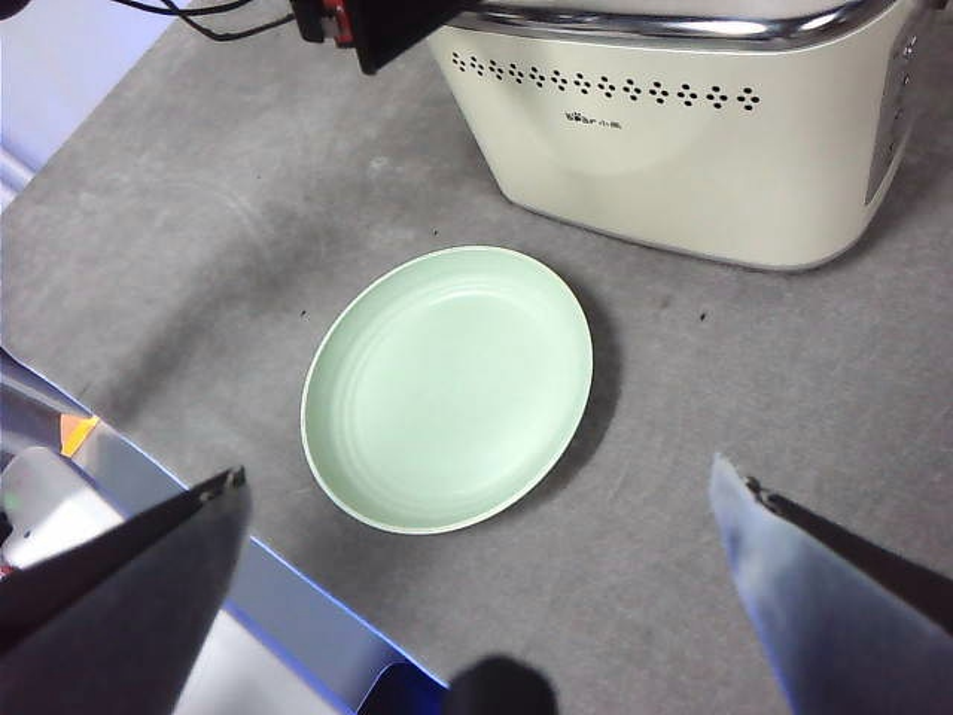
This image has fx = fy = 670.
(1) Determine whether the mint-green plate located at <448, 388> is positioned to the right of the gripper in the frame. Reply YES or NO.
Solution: NO.
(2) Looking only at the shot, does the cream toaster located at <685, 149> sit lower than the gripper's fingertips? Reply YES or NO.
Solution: NO.
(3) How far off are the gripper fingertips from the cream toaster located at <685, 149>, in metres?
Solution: 0.255 metres.
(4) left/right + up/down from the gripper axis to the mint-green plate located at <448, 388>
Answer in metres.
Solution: Left: 0.025 metres; down: 0.107 metres.
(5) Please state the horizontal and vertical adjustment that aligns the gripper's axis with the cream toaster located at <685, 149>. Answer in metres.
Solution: Right: 0.098 metres; up: 0.047 metres.
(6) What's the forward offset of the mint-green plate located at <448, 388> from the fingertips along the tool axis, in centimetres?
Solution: 28.8 centimetres.
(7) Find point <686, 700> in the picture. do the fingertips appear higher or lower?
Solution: Higher.
